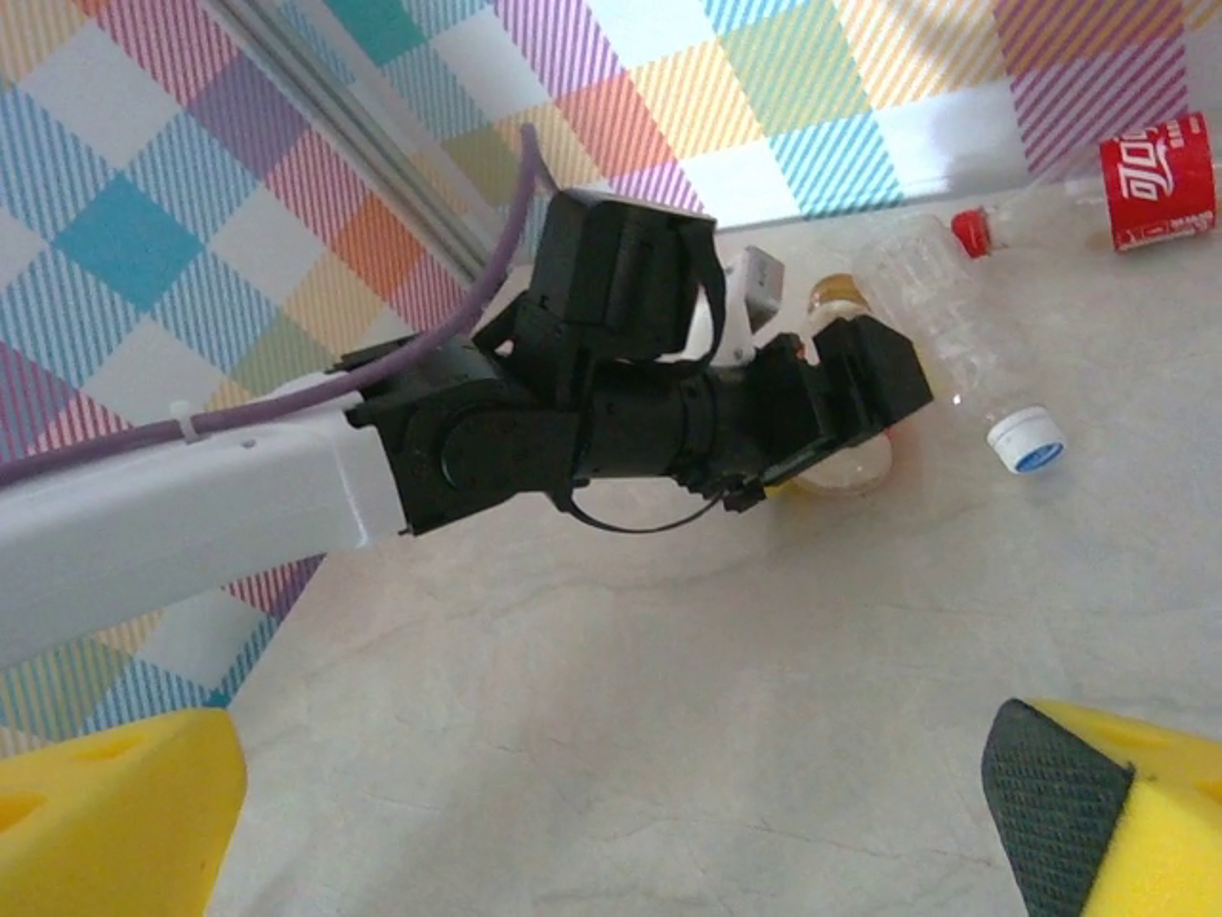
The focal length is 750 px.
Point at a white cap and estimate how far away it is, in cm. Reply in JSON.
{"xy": [1028, 440], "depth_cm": 37.3}
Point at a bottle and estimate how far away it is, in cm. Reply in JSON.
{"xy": [913, 272], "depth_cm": 44.3}
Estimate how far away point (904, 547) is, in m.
0.409
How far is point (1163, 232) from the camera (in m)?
0.405
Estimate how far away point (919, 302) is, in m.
0.429
